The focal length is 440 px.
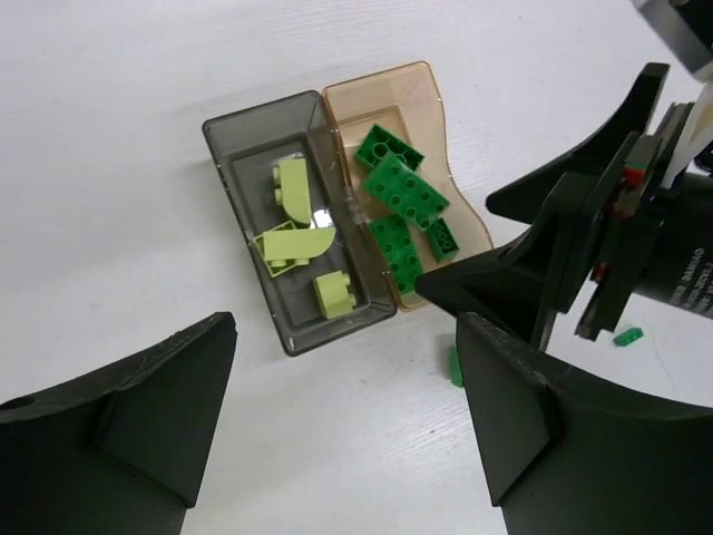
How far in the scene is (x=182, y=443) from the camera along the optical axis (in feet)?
0.354

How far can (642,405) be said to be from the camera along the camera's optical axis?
6.8 cm

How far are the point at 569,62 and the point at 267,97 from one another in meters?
0.276

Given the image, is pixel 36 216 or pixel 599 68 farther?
pixel 599 68

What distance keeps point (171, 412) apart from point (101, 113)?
11.88 inches

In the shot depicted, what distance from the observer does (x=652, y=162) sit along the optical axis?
156mm

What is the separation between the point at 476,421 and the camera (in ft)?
0.407

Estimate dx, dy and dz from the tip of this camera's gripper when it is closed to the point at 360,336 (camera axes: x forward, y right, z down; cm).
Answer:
(20.2, 0.6, 3.4)

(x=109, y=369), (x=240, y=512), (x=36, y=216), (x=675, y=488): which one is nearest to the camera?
(x=675, y=488)

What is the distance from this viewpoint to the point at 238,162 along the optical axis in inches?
13.20

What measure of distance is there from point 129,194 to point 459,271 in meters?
0.251

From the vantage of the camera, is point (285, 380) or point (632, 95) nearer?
point (632, 95)

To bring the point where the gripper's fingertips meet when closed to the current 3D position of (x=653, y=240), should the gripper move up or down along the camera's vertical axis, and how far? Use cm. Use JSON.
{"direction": "up", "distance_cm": 2.9}

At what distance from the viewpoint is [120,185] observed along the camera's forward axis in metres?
0.320

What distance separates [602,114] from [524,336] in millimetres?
305

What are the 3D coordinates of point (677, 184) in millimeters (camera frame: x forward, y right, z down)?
(159, 117, -33)

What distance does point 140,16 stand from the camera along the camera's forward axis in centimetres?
32.5

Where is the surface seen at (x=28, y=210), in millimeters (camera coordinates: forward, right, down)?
(308, -236, -45)

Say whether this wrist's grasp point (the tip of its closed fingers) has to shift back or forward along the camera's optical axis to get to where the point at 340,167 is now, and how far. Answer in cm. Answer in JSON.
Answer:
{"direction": "forward", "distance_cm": 14.9}

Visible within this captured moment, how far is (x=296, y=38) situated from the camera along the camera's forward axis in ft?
1.140

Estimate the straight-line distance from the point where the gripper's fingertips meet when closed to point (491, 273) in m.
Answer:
0.085

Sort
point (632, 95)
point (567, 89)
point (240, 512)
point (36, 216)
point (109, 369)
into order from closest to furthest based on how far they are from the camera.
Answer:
point (109, 369) → point (632, 95) → point (36, 216) → point (240, 512) → point (567, 89)

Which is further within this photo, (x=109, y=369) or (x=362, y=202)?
(x=362, y=202)

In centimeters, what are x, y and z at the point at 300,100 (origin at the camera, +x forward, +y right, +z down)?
(28.4, -3.9, -11.3)

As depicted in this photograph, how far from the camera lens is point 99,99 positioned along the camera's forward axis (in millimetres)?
318

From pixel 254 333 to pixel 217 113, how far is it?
17.2cm

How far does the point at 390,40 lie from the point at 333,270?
7.81 inches
